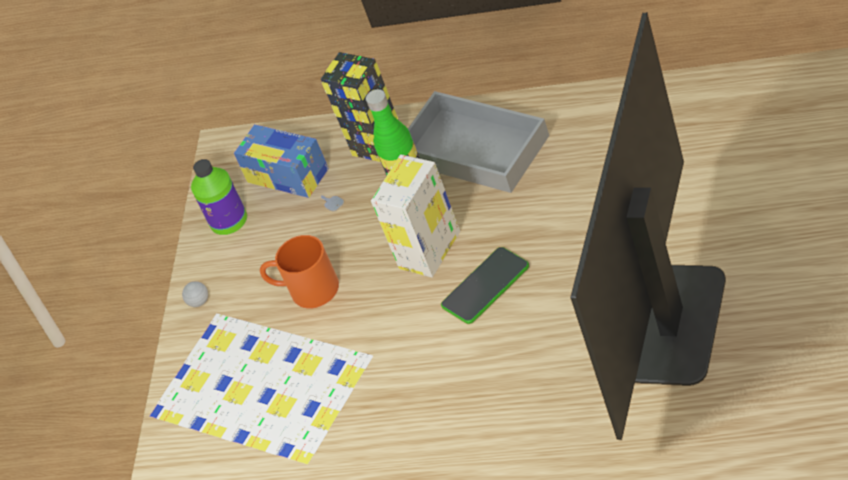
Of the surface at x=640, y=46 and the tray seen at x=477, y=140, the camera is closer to the surface at x=640, y=46.
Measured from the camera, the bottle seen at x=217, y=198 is 3.46 m away.
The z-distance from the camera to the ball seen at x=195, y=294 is 3.40 m.
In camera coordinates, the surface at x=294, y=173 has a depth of 3.49 m.
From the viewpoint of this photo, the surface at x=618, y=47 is 4.80 m away.
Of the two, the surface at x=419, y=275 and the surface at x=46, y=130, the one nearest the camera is the surface at x=419, y=275.
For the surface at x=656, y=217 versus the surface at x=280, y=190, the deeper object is the surface at x=280, y=190.
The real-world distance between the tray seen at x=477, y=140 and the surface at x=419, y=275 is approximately 0.29 m.
